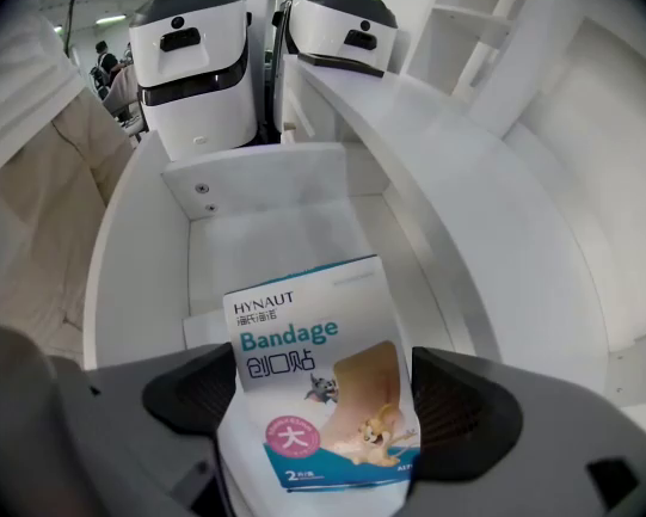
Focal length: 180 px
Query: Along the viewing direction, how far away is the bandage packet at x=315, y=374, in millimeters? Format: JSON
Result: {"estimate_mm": 69}
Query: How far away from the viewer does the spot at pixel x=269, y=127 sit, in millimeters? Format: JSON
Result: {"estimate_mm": 1223}
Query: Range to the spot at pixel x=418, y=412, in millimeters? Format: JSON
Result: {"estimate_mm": 62}
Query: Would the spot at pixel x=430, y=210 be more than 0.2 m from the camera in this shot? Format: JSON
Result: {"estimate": false}
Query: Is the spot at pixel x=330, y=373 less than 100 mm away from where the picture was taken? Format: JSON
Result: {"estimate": true}
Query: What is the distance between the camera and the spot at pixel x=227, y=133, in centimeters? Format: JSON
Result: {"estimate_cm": 77.5}
